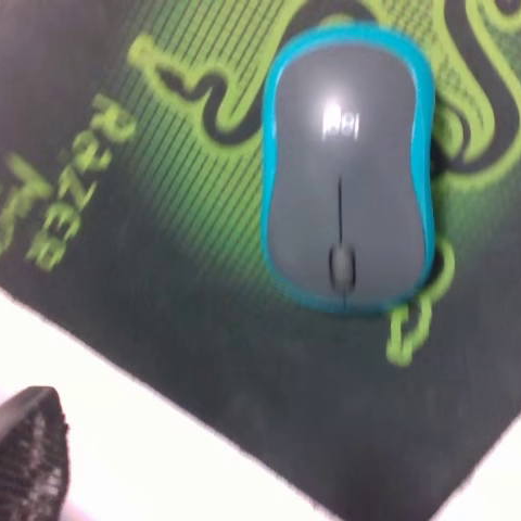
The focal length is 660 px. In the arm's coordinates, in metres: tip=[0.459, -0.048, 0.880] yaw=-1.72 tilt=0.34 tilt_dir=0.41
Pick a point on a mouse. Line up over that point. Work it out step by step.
Mouse: pixel (346, 179)
Spot straight below the gripper: (350, 312)
Gap right in the picture ≈ -0.001 m
Gap up in the picture ≈ 0.045 m
Picture right, in the arm's axes = (cos(yaw), sin(yaw)) = (cos(-1.72), sin(-1.72)) = (-0.149, -0.989)
Picture up, in the arm's axes = (-sin(yaw), cos(yaw)) = (0.989, -0.149)
Move = gap right × picture right + gap up × picture up = -0.001 × (-0.149, -0.989) + 0.045 × (0.989, -0.149) = (0.045, -0.006) m
New position = tip + move = (0.459, -0.048) + (0.045, -0.006) = (0.504, -0.054) m
Length of the move = √(0.045² + (-0.006)²) = 0.045 m
Lined up before the move (within 0.02 m)? 0.045 ≥ 0.02, so no
